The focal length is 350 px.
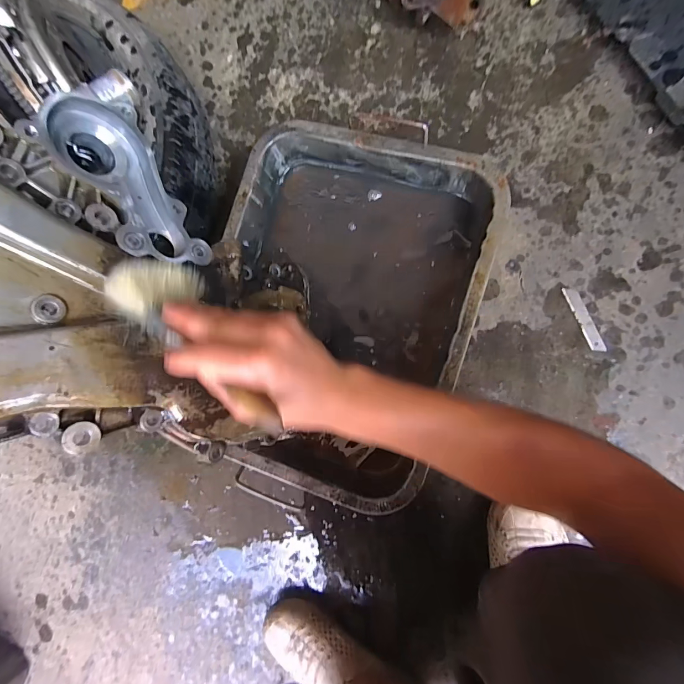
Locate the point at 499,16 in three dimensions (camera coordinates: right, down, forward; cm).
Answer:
(25.8, -53.3, 56.9)

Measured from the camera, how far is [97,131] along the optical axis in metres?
0.30

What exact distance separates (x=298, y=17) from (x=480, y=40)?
0.32m

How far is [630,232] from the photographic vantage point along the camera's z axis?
0.52 meters

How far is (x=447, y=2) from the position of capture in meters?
0.52

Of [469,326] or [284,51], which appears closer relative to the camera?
[469,326]

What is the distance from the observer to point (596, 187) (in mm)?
526

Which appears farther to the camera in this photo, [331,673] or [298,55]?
[298,55]

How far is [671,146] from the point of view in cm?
51.4

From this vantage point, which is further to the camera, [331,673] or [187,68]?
[187,68]

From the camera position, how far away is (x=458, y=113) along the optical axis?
0.57 m

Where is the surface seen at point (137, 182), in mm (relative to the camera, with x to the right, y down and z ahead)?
(-195, -152, 332)

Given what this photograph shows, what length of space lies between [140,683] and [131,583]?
16.9 cm

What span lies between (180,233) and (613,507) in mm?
430

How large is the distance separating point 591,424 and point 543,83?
0.53m

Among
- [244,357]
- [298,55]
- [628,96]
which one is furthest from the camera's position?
[298,55]

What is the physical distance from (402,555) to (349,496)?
0.17 metres

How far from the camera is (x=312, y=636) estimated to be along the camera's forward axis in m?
0.51

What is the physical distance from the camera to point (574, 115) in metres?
0.54

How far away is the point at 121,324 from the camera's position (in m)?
0.28

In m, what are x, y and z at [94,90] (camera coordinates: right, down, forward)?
(-0.238, -0.242, 0.334)

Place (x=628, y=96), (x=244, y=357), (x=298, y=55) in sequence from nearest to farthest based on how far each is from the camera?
(x=244, y=357), (x=628, y=96), (x=298, y=55)

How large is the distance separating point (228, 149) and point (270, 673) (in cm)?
89.7
